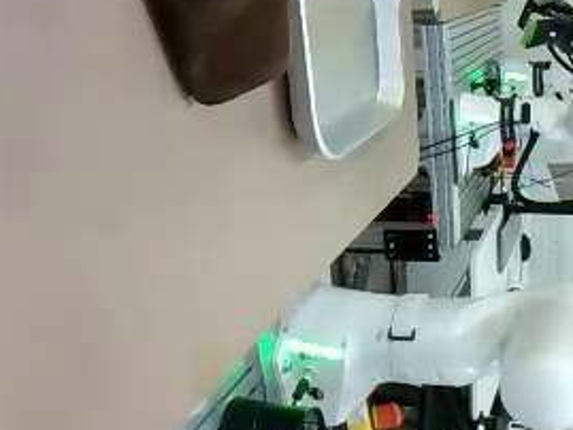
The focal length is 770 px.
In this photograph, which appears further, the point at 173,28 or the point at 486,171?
the point at 486,171

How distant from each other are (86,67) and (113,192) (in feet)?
0.244

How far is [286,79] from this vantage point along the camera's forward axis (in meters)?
0.641

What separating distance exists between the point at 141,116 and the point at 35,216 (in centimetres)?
10.8

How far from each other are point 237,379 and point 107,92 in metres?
0.523

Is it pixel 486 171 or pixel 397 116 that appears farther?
pixel 486 171

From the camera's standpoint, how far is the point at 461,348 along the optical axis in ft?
2.927

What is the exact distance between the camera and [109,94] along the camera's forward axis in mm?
430

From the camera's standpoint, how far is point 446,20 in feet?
6.290

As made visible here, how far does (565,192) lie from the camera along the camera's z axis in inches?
109.45

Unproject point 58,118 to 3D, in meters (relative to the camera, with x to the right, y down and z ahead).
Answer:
(-0.118, -0.052, 0.390)

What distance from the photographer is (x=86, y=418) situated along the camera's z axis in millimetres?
416

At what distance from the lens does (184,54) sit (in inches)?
18.65

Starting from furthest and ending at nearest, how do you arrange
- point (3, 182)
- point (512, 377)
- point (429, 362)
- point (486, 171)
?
point (486, 171), point (429, 362), point (512, 377), point (3, 182)

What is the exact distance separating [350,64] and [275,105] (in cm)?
18.3

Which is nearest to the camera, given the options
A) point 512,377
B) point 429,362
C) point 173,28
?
point 173,28

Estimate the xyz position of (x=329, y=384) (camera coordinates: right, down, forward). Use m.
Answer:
(0.054, 0.213, 0.960)

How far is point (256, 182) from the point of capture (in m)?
0.598

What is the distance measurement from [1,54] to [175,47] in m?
0.145

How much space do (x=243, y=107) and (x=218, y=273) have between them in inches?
4.94

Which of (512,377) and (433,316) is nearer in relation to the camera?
(512,377)

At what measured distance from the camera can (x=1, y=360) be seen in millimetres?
354

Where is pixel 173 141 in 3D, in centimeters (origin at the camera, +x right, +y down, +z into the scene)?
(-7.2, -4.8, 49.3)
